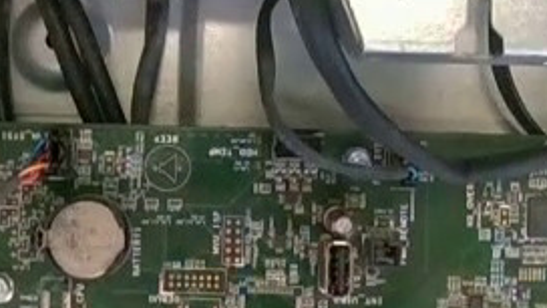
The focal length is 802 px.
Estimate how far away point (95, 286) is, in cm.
21.2
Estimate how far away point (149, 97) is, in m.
0.23
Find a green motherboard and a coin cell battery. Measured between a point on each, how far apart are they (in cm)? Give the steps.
Green motherboard: pixel (274, 260), depth ≈ 21.3 cm
Coin cell battery: pixel (87, 234), depth ≈ 20.6 cm
Gap in the image plane ≈ 4.9 cm
Depth gap = 21.3 − 20.6 = 0.7 cm
Total distance = √(gap in the image plane² + depth gap²) = √(4.9² + 0.7²) = 4.9 cm
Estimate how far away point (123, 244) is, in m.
0.21
